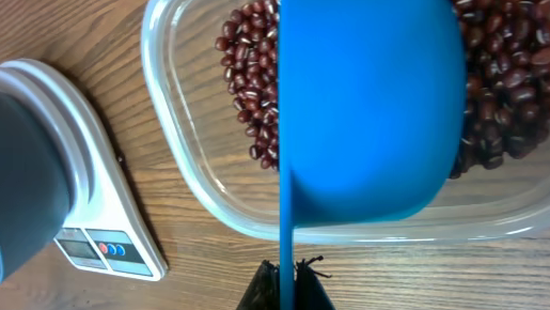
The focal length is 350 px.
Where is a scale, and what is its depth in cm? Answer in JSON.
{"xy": [106, 243], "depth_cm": 33.0}
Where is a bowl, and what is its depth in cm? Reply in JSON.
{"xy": [506, 201], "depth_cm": 17.0}
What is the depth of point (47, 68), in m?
0.277
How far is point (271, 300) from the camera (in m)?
0.070
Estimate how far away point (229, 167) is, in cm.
24.7
